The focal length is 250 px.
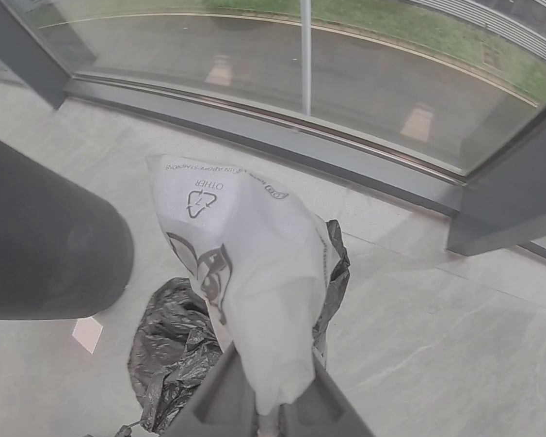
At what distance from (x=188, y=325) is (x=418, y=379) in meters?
0.50

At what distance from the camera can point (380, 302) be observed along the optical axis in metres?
0.52

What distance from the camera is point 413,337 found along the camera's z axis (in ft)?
1.60

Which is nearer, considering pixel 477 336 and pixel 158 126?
pixel 477 336

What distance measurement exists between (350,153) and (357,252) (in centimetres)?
22.8

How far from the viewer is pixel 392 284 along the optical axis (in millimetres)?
523

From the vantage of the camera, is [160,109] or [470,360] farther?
[160,109]

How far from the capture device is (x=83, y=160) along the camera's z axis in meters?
0.69

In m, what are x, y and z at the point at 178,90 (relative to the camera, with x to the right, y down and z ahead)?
(-0.277, -0.371, 0.650)

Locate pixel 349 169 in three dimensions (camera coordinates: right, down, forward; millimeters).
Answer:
(176, -111, 552)

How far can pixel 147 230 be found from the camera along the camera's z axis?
60.4 centimetres

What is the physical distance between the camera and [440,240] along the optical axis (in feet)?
1.75

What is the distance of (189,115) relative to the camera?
0.63 m

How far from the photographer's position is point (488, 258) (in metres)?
0.51

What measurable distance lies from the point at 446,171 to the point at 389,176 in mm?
150

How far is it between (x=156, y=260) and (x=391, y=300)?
553mm

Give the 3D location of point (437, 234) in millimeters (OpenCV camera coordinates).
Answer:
(390, 45, 538)

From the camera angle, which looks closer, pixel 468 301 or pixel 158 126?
pixel 468 301

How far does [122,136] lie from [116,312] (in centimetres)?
52.8

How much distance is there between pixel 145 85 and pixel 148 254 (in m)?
0.52

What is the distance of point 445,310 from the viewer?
0.49 metres
